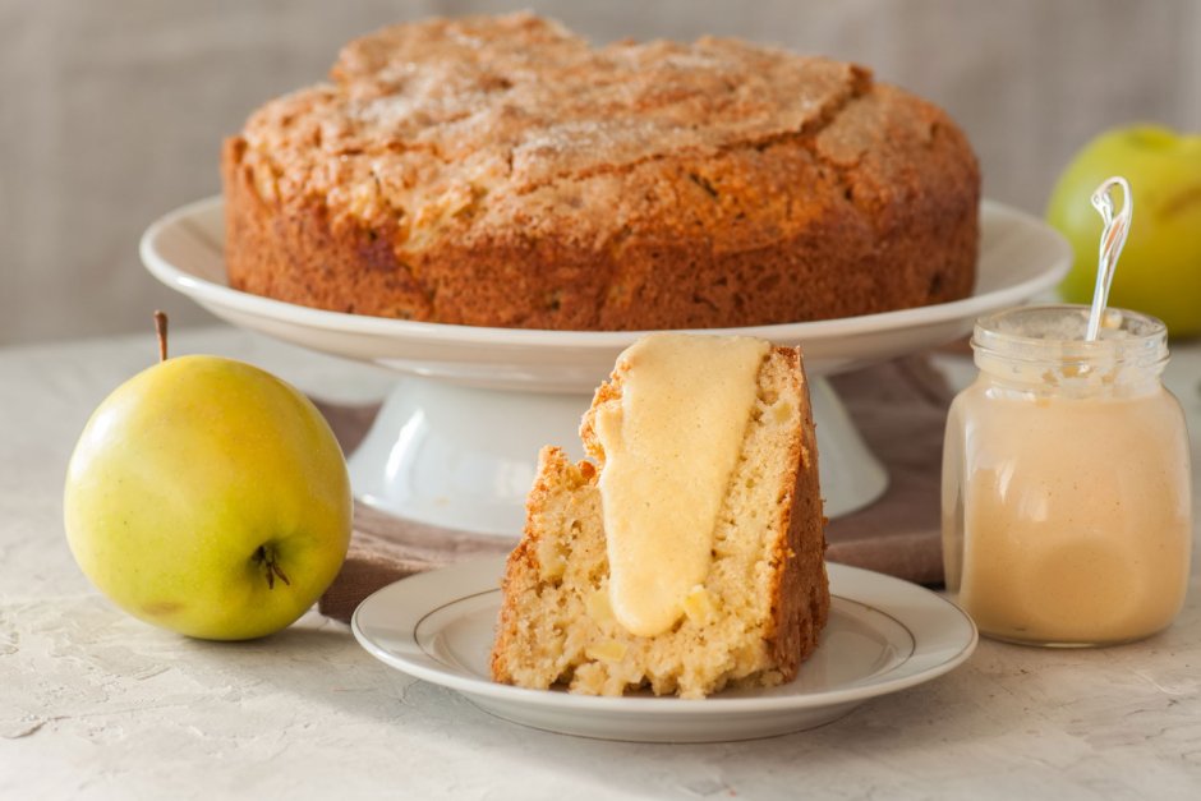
1. What distance separates the glass jar at (1067,482) from the white cake stand at (556,377)? No need to be exact.
16 centimetres
2. Tell me the distance from the viewpoint to the glass jar at (1067,482). No need to be exact.
66 centimetres
3. Depth ordering question: the white cake stand in front of the slice of apple cake at (673,530) relative to the camera? True or false?
false
